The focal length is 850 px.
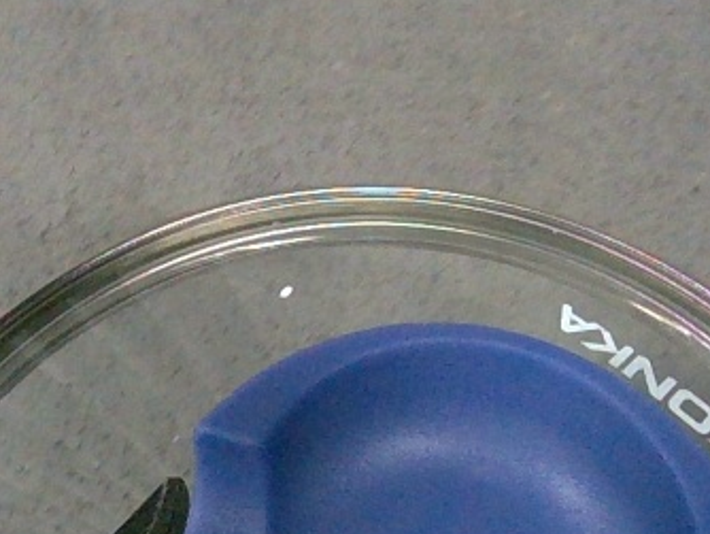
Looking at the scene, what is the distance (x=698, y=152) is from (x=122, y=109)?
24.5cm

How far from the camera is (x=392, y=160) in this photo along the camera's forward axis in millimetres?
351

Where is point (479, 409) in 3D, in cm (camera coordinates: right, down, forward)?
(1.3, 1.5, 8.9)

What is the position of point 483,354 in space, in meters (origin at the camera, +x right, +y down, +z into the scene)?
(0.013, 0.009, 0.087)

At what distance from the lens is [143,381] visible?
0.151 metres

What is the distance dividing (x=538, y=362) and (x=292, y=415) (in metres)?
0.026

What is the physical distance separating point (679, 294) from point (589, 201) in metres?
0.196

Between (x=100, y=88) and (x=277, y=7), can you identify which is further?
(x=277, y=7)

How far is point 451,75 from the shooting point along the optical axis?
15.40 inches

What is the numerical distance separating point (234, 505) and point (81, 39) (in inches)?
14.27

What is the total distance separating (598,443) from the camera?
0.086 meters

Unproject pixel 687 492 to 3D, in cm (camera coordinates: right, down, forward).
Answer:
(3.2, 2.2, 8.1)

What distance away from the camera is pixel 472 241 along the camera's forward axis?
0.155m

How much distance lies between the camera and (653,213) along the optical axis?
1.108 ft

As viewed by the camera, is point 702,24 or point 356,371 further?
point 702,24

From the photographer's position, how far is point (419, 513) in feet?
0.283

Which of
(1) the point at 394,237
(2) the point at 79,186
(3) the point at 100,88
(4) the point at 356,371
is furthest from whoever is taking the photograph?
(3) the point at 100,88

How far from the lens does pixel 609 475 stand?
85 millimetres

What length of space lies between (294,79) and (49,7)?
12.9 cm

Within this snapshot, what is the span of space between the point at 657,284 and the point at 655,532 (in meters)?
0.078

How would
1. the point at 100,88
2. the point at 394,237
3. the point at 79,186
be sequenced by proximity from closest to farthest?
the point at 394,237
the point at 79,186
the point at 100,88

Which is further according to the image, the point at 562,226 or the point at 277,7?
the point at 277,7

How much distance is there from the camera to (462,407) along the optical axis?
8.9cm
